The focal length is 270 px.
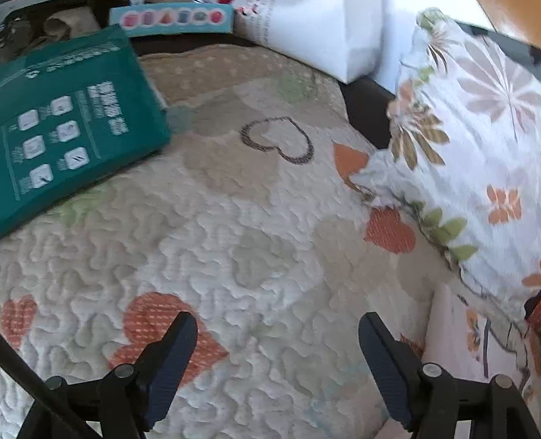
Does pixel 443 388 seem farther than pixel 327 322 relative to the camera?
No

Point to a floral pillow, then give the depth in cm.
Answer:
(487, 148), 29.7 cm

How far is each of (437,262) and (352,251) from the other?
15.6 cm

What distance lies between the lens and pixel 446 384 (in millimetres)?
57

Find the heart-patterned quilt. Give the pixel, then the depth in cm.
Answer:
[238, 222], 26.5 cm

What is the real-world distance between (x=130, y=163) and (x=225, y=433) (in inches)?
10.49

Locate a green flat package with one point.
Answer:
[37, 125]

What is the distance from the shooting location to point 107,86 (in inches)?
8.86

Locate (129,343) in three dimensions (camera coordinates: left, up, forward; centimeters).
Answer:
(10.6, -8.9, 16.3)

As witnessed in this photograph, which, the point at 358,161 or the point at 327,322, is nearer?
the point at 327,322

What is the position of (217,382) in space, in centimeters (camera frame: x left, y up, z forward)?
(4.0, -11.8, 16.7)

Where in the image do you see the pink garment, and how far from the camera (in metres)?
(461, 323), 0.279 metres

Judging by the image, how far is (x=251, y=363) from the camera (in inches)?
7.36

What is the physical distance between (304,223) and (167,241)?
14.7 cm

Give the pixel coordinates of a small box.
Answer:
(173, 19)

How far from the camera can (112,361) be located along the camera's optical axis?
14.9cm

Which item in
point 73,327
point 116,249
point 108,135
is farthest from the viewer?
point 108,135

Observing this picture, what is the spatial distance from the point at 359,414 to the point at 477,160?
0.375 m

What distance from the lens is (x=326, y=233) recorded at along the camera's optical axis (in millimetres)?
297

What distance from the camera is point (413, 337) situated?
252mm

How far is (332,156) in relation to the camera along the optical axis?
15.42 inches

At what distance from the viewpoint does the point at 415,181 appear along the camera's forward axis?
0.352 m
